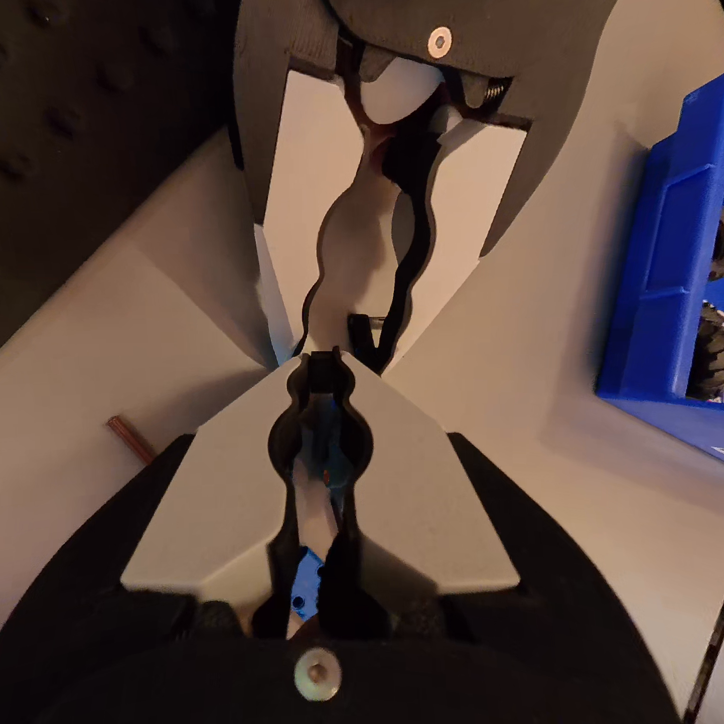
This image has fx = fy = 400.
Depth reading at the spot at pixel (548, 156)?
(A) 9.4 centimeters
(B) 13.9 centimeters
Answer: B
What's the range from the camera to the spot at pixel (413, 58)?
(A) 5.8 centimeters
(B) 22.8 centimeters
(C) 11.5 centimeters
(D) 45.3 centimeters
Answer: C
What distance is the spot at pixel (195, 342) from the camera at?
(A) 28.2 centimeters
(B) 16.0 centimeters
Answer: B
Give the depth of the spot at pixel (615, 41) relative to the camera.
(A) 14.3 centimeters
(B) 30.7 centimeters
(C) 3.1 centimeters
(D) 6.7 centimeters
Answer: B
